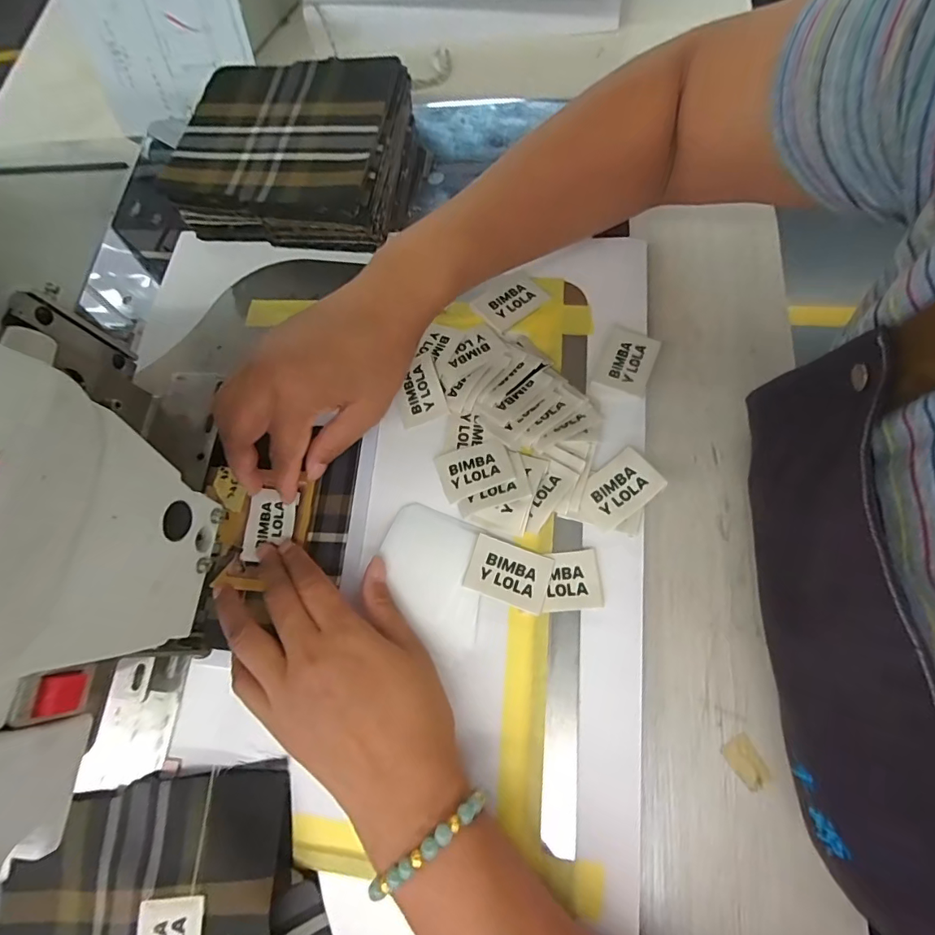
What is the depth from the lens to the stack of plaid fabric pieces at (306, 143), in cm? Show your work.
Opposite edges: (165, 161), (421, 160)
Actual size across the view: about 21.3 cm
Apparent size = sqrt((421 - 165)^2 + (161 - 160)^2) = 256 px
Focal length: about 460 px
Depth = focal length * actual size / apparent size = 460 * 21.3 / 256 = 38.3 cm
